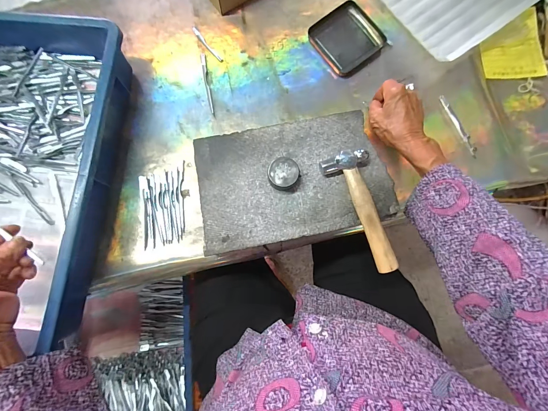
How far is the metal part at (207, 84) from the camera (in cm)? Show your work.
Edge pixels: (202, 52), (212, 116)
Real size ≈ 10.1 cm
Apparent size = √((212 - 202)² + (116 - 52)²) = 65 px
Focal length ≈ 270 px
Distance from the camera = focal length × real size / apparent size = 270 × 10.1 / 65 = 42.0 cm
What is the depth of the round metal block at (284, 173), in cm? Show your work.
Edge pixels: (283, 156), (283, 190)
Real size ≈ 4.3 cm
Apparent size = 190 - 156 = 34 px
Distance from the camera = focal length × real size / apparent size = 270 × 4.3 / 34 = 34.1 cm
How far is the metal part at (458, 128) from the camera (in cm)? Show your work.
Edge pixels: (439, 96), (475, 154)
Real size ≈ 10.7 cm
Apparent size = √((475 - 439)² + (154 - 96)²) = 68 px
Distance from the camera = focal length × real size / apparent size = 270 × 10.7 / 68 = 42.5 cm
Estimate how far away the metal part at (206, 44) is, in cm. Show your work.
Edge pixels: (192, 27), (221, 62)
Real size ≈ 7.4 cm
Apparent size = √((221 - 192)² + (62 - 27)²) = 45 px
Distance from the camera = focal length × real size / apparent size = 270 × 7.4 / 45 = 44.4 cm
